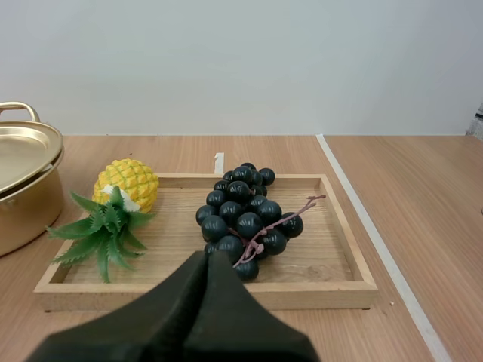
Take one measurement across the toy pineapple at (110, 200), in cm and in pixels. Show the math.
Real size ≈ 9.7 cm
Edge pixels: (89, 257), (126, 159)
Size in pixels = √((126 - 89)² + (257 - 159)²) = 105 px
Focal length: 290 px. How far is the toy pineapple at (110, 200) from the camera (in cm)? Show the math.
Distance = focal length × real size / size in pixels = 290 × 9.7 / 105 = 26.8 cm
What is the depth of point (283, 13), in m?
0.384
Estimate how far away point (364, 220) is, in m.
0.321
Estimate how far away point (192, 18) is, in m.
0.383
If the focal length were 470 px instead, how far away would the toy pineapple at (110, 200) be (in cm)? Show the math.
Distance = focal length × real size / size in pixels = 470 × 9.7 / 105 = 43.4 cm
